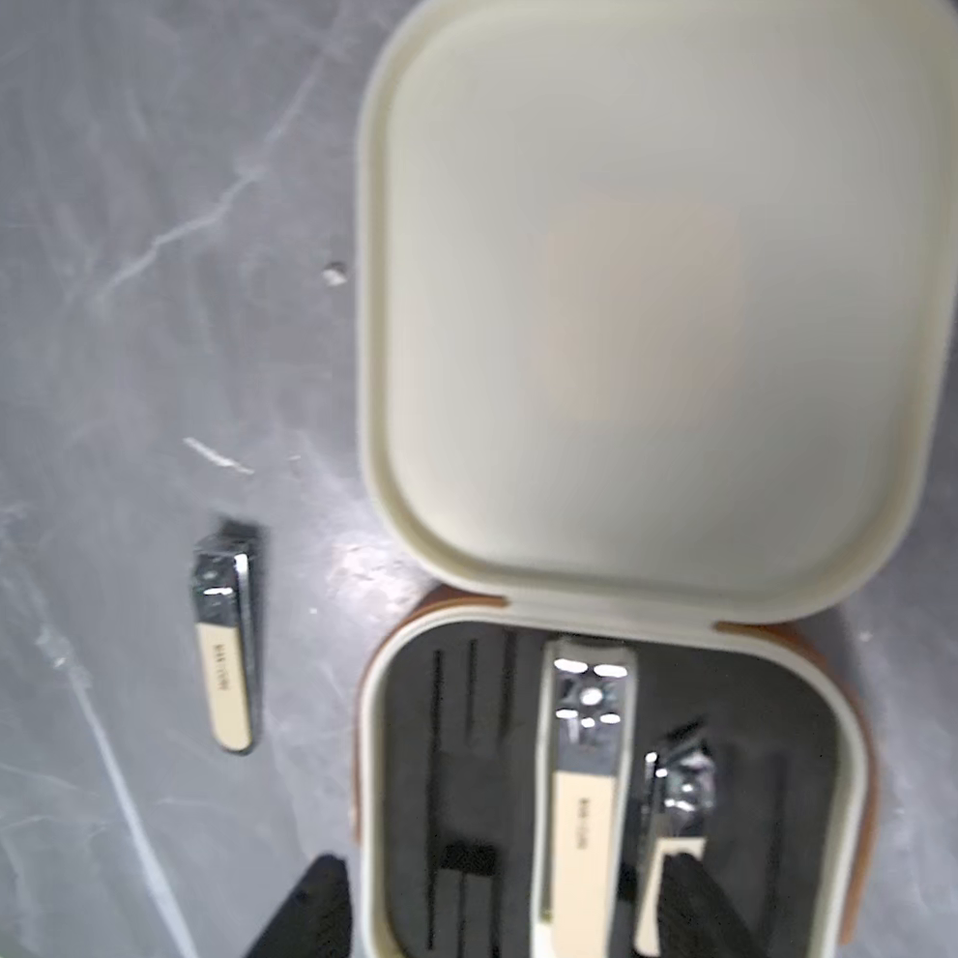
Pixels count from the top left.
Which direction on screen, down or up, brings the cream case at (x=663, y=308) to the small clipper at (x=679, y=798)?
down

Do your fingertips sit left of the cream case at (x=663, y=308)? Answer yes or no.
Yes

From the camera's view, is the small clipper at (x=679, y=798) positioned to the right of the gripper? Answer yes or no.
Yes

